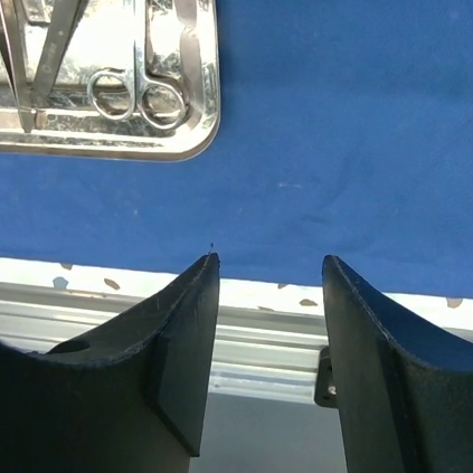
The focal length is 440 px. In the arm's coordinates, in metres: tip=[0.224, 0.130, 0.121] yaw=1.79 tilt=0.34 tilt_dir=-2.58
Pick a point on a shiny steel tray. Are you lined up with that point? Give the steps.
Shiny steel tray: at (64, 141)
Going straight down, the gripper lands at: (294, 138)
Offset right in the picture ~ -0.135 m
Offset up in the picture ~ -0.008 m
Picture right, in the arm's axes = (cos(yaw), sin(yaw)) = (cos(1.79), sin(1.79)) = (-0.217, 0.976)
Picture up, in the arm's axes = (-sin(yaw), cos(yaw)) = (-0.976, -0.217)
Move = offset right * picture right + offset up * picture up = -0.135 * (-0.217, 0.976) + (-0.008) * (-0.976, -0.217) = (0.037, -0.130) m
Target = tip + move = (0.224, 0.130) + (0.037, -0.130) = (0.261, 0.000) m
Distance to move = sqrt(0.037**2 + (-0.130)**2) = 0.135 m
Lined up (within 0.02 m)? 0.135 >= 0.02, so no
